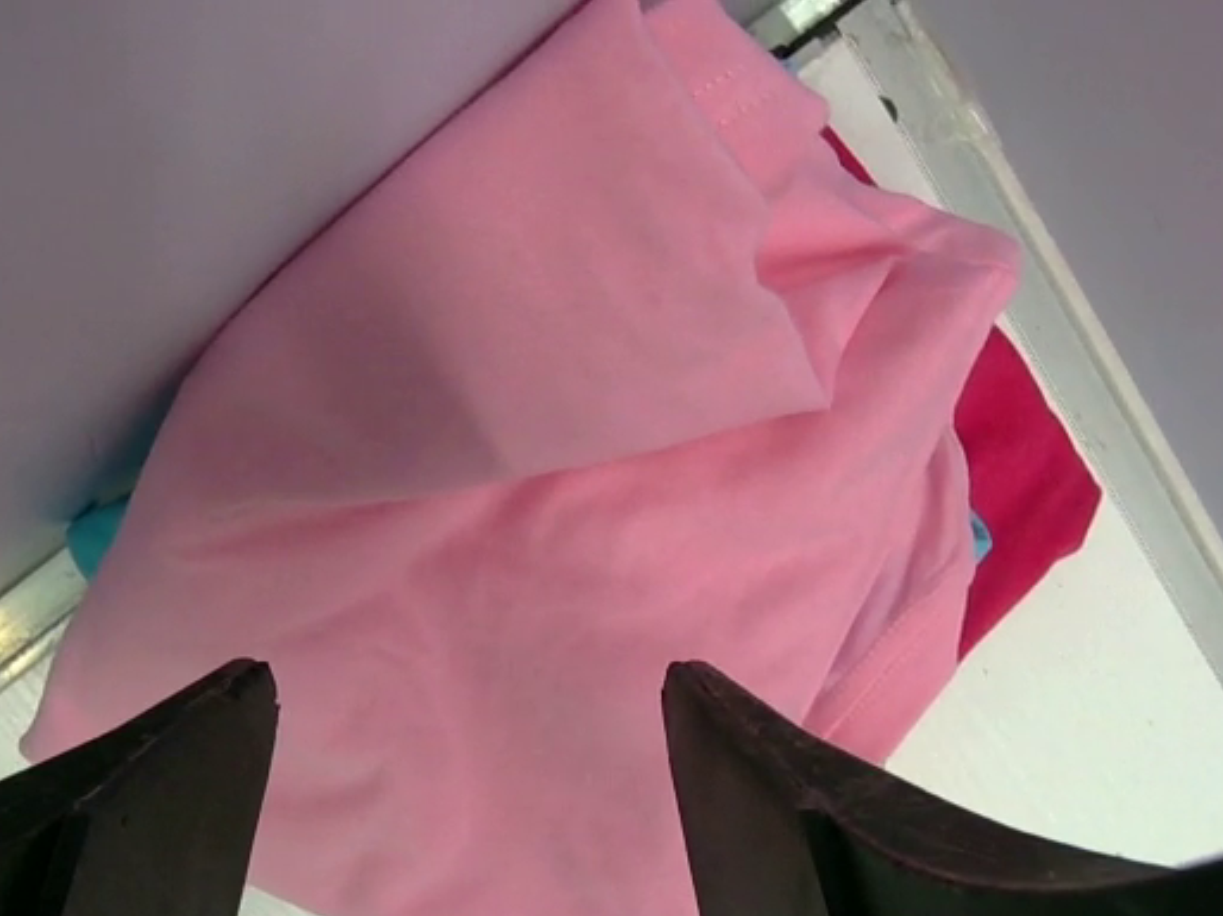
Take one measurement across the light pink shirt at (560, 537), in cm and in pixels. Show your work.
True size: about 25.6 cm
Edges: (269, 891), (856, 178)
Apparent size = sqrt((856 - 269)^2 + (891 - 178)^2) = 924 px
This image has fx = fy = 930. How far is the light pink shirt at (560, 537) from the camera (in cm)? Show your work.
Depth = focal length * true size / apparent size = 930 * 25.6 / 924 = 25.8 cm
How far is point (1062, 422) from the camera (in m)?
0.344
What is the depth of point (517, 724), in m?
0.247
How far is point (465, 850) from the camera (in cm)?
25.6
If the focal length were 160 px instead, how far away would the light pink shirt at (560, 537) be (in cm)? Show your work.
Depth = focal length * true size / apparent size = 160 * 25.6 / 924 = 4.4 cm
